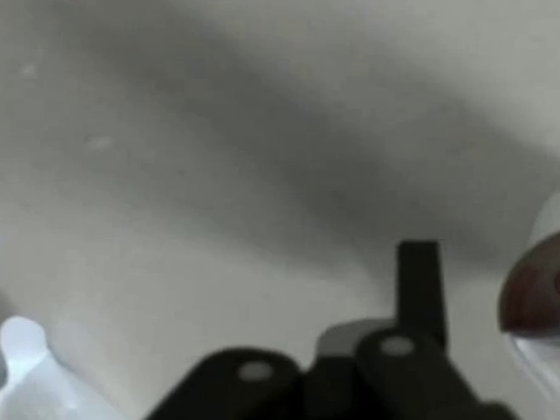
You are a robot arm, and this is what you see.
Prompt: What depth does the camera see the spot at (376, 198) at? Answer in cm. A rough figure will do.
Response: Around 18 cm.

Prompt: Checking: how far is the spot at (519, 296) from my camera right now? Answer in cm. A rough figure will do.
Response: The camera is 14 cm from the spot at (519, 296).

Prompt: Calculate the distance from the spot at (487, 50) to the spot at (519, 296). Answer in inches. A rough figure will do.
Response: Close to 2 in.

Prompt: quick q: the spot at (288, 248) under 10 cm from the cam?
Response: no

